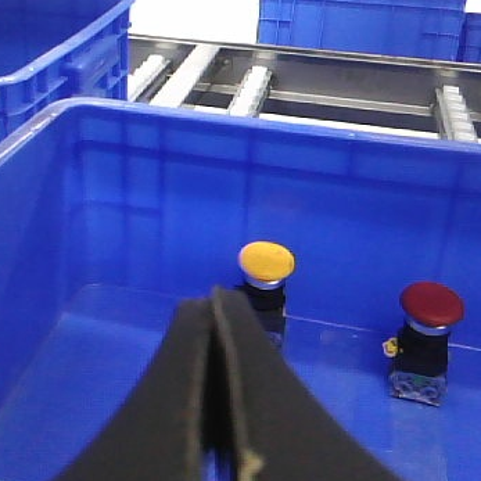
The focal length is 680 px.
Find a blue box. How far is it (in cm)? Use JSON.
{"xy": [301, 15], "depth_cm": 123.4}
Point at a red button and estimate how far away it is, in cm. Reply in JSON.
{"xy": [433, 304], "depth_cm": 41.0}
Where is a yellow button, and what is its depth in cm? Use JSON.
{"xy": [264, 259], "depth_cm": 44.3}
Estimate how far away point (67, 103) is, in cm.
46.3
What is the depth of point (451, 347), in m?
0.478
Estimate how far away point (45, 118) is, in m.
0.440
